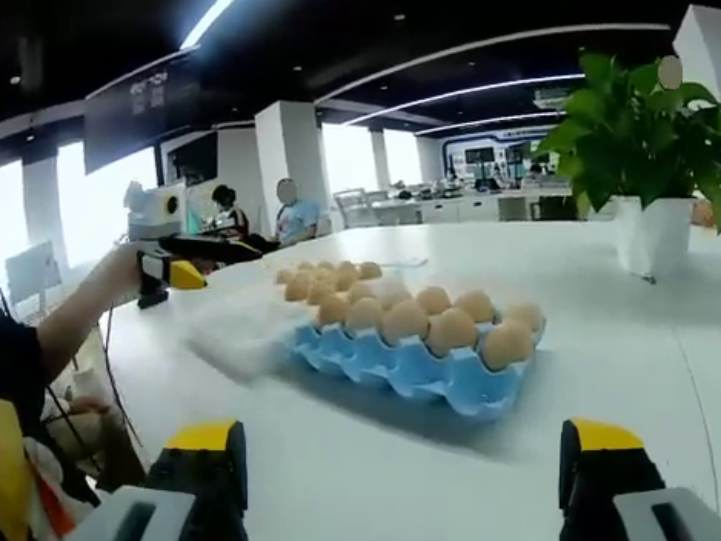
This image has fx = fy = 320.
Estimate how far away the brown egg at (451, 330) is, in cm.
25.6
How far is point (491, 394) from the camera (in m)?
0.214
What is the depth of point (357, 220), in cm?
320.7
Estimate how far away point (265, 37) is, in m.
2.294
